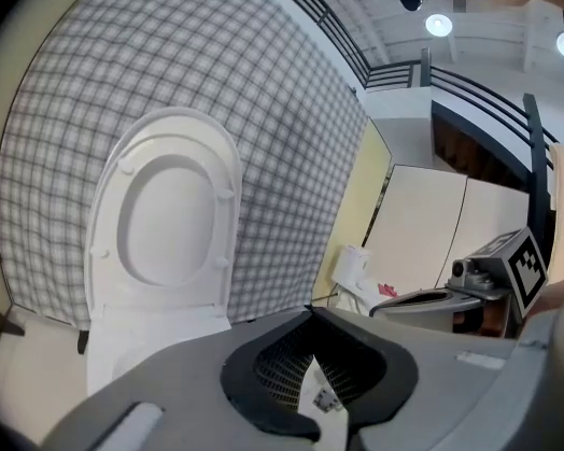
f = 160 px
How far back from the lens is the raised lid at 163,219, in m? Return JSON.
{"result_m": 0.381}
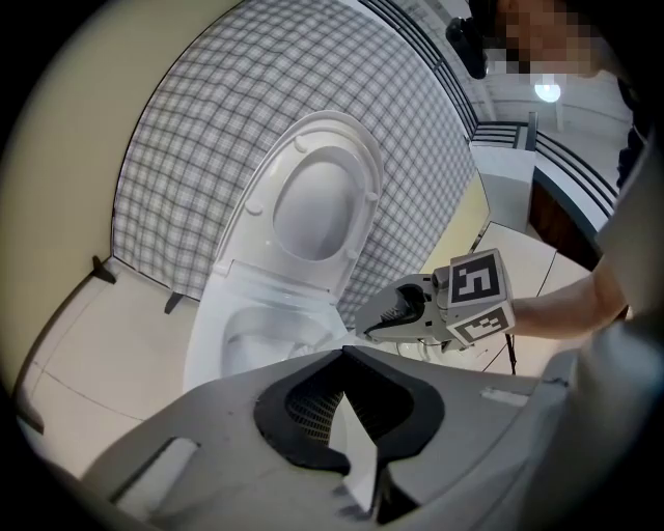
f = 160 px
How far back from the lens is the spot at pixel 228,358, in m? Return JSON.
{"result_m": 0.301}
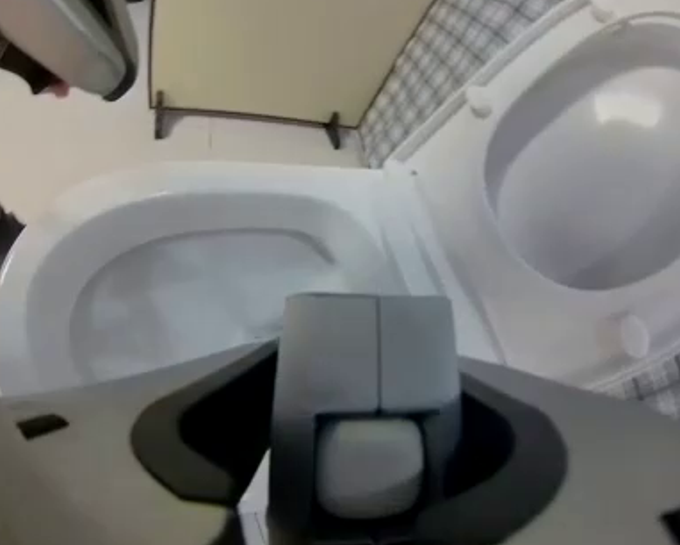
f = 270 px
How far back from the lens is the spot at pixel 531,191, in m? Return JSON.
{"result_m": 0.278}
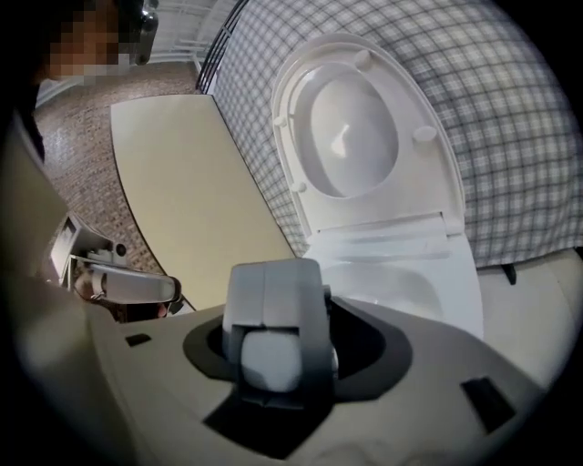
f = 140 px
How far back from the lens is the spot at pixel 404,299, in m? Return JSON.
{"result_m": 0.206}
